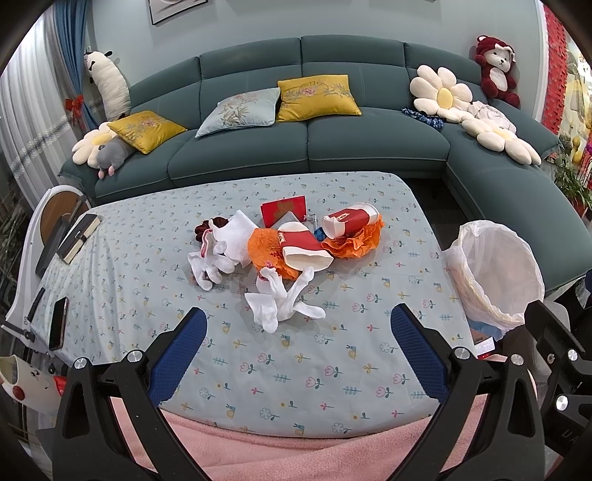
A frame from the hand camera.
A string stretched from the point at (443, 227) to the point at (224, 193) would measure 1.05 m.
A string stretched from the point at (401, 137) to the point at (431, 405) would measure 1.00 m.
A string stretched from the point at (113, 175) to the point at (391, 76) would measure 1.86 m.
Depth-wise, of the point at (431, 405) and the point at (391, 76), the nearer is the point at (431, 405).
The photo places the point at (443, 227) at a depth of 1.01 m.
